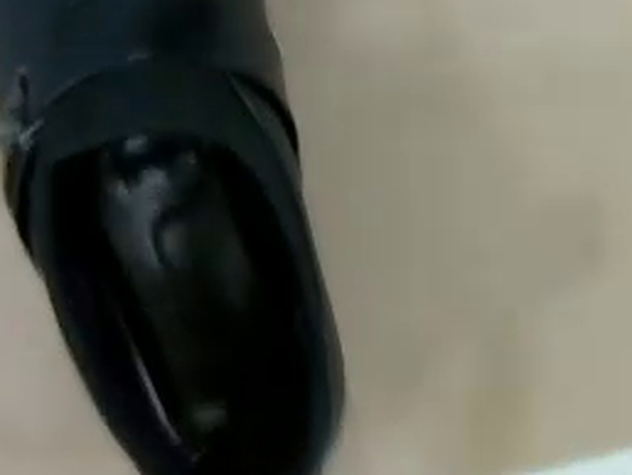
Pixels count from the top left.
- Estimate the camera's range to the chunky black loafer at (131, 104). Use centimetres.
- Roughly 19.3 cm from the viewpoint.
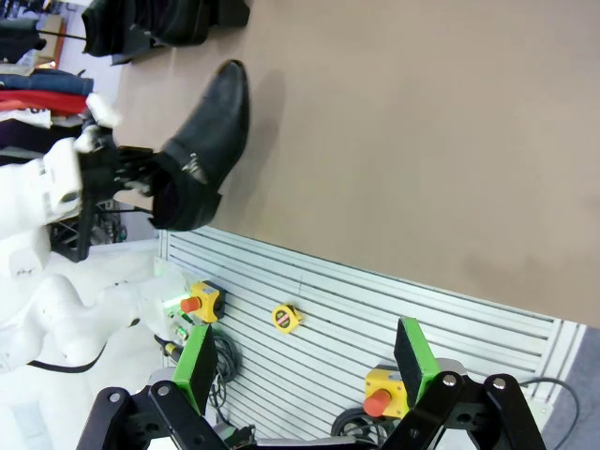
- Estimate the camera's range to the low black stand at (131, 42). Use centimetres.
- Roughly 64.6 cm from the viewpoint.
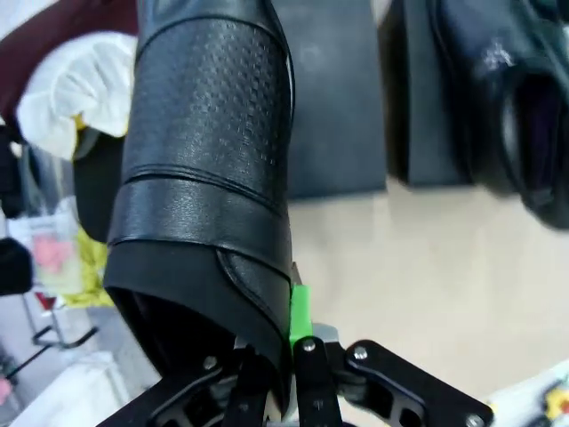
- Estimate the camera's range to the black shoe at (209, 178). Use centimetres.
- Roughly 10.0 cm from the viewpoint.
